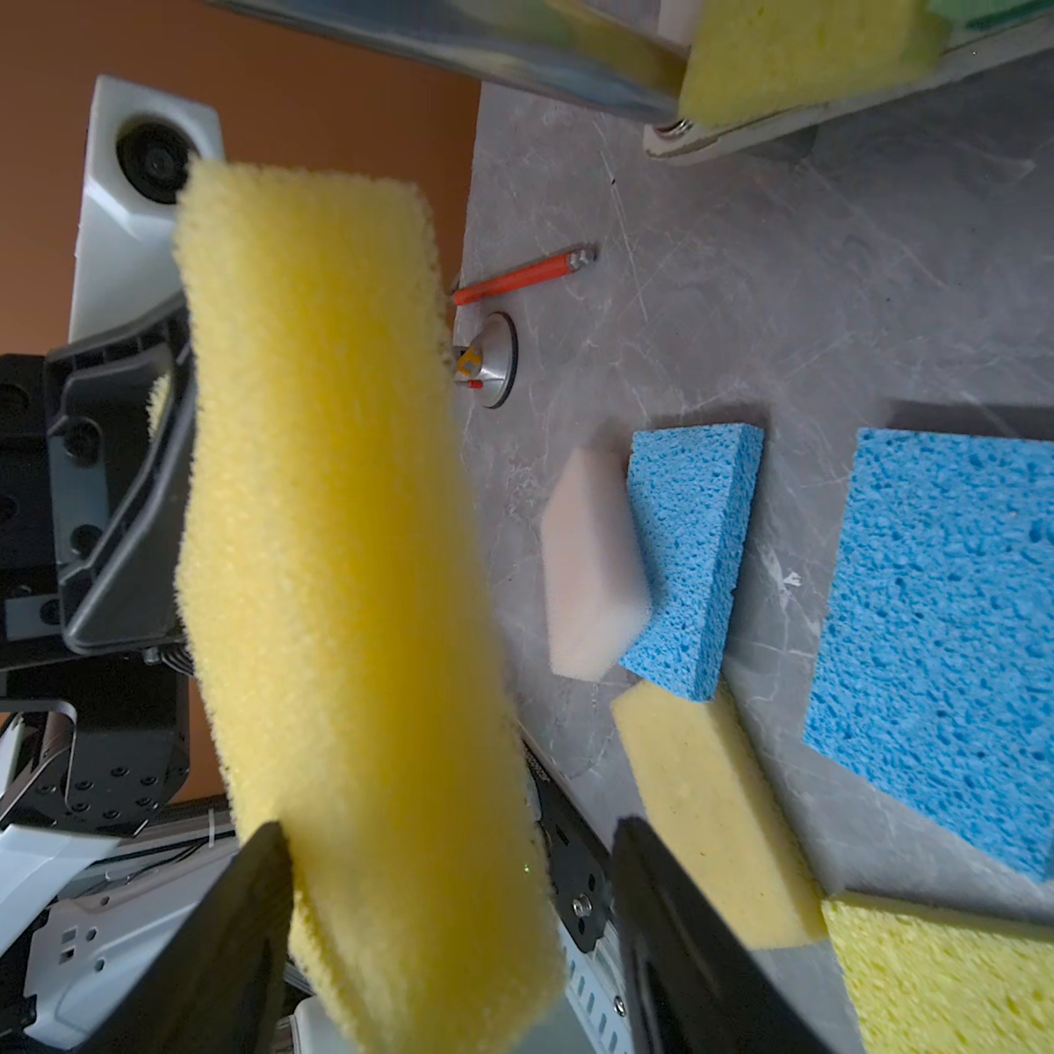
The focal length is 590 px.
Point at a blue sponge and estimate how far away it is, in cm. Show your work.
Pixel: (1000, 539)
Endpoints: (923, 812), (1024, 440)
Size in the image = sqrt((1024 - 923)^2 + (812 - 440)^2) = 385 px
True size: about 11.8 cm
Depth = focal length * true size / size in the image = 590 * 11.8 / 385 = 18.1 cm
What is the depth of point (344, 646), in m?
0.081
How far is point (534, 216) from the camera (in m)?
0.447
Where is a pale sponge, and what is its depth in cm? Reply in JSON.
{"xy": [713, 814], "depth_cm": 27.4}
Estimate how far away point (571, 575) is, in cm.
32.7
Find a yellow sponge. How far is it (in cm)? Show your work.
Pixel: (778, 56)
Endpoints: (689, 63), (936, 63)
Size in the image = 936 - 689 = 247 px
True size: about 7.5 cm
Depth = focal length * true size / size in the image = 590 * 7.5 / 247 = 17.9 cm
